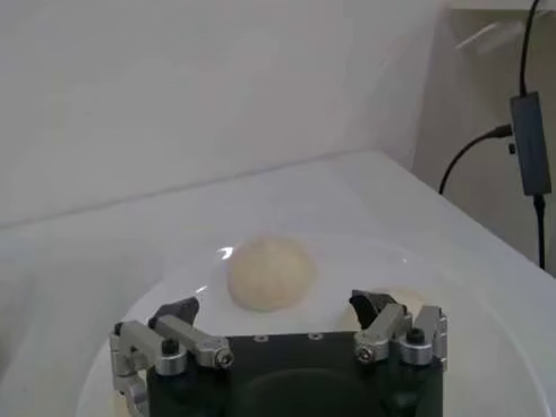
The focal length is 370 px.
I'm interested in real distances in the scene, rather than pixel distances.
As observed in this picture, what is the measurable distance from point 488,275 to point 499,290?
21mm

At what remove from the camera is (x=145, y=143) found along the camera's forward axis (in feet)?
1.92

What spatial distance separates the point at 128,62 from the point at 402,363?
1.736 ft

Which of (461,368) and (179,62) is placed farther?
(179,62)

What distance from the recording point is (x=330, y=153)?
0.68 m

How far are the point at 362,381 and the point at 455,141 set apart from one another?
27.54 inches

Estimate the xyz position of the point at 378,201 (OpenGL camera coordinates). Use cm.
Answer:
(13.8, 1.0, -52.5)

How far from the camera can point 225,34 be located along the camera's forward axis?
1.775 ft

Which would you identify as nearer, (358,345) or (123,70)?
(358,345)

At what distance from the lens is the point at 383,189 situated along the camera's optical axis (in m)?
0.56

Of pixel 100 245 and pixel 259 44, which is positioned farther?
pixel 259 44

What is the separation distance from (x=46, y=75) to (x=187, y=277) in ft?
1.18

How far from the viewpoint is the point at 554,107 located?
24.06 inches

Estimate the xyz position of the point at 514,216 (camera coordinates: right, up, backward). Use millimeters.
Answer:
(439, -16, -715)

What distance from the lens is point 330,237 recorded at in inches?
17.77

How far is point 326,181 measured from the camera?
598 mm

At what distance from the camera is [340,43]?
59.2cm

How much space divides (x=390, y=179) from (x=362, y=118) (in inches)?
5.64

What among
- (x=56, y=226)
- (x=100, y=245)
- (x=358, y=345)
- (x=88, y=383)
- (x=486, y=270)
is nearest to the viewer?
(x=358, y=345)

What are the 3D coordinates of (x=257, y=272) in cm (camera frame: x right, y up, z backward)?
(-2.1, -6.3, -36.9)

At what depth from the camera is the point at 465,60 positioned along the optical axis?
663 mm

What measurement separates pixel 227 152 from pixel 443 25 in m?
0.41

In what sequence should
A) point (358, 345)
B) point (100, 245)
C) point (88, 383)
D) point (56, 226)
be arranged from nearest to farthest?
point (358, 345)
point (88, 383)
point (100, 245)
point (56, 226)
